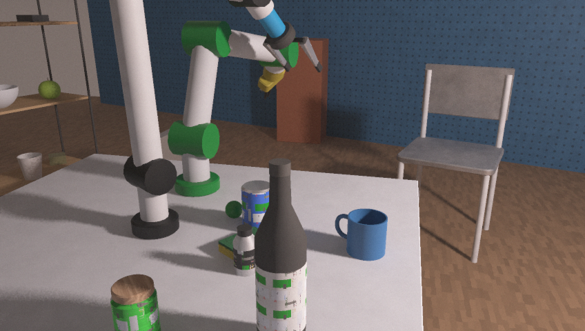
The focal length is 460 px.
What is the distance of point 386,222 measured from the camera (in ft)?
3.107

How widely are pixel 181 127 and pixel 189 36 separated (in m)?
0.253

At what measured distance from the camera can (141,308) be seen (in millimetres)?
679

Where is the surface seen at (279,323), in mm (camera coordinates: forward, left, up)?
(660, 18, -229)

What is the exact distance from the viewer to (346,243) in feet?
3.249

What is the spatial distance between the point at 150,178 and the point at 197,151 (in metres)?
0.261

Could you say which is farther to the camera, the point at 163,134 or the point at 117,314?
the point at 163,134

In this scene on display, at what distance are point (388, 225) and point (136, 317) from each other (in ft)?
2.095

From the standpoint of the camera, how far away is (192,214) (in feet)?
3.833

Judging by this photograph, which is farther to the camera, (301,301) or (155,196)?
(155,196)

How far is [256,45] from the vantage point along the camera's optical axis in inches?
54.17

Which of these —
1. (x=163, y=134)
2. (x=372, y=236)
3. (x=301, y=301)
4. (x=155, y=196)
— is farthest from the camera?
(x=163, y=134)

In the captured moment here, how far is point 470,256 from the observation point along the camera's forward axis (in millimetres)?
2177

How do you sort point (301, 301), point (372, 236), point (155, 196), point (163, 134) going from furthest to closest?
point (163, 134)
point (155, 196)
point (372, 236)
point (301, 301)

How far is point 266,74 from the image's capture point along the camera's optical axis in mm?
1569

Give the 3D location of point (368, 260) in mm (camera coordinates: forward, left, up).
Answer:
(952, -159, -198)

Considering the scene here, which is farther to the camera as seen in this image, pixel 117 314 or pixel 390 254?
pixel 390 254

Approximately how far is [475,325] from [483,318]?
0.060 meters

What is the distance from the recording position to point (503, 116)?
2.237 m

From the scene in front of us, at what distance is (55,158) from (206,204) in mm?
889

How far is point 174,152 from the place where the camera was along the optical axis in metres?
1.272

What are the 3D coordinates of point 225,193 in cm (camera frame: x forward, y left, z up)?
(129.9, 19.1, -7.9)

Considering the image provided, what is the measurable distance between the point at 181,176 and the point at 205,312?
61.2 centimetres
